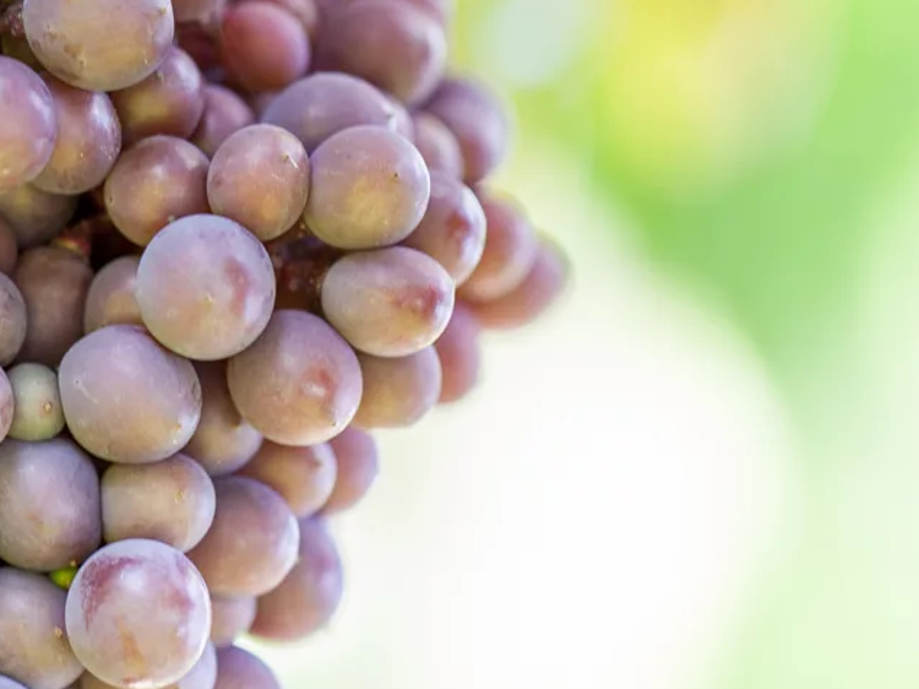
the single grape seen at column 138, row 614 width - 0.015 metres
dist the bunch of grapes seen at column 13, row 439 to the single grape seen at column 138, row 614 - 0.026 metres
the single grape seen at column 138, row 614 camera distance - 0.289 metres
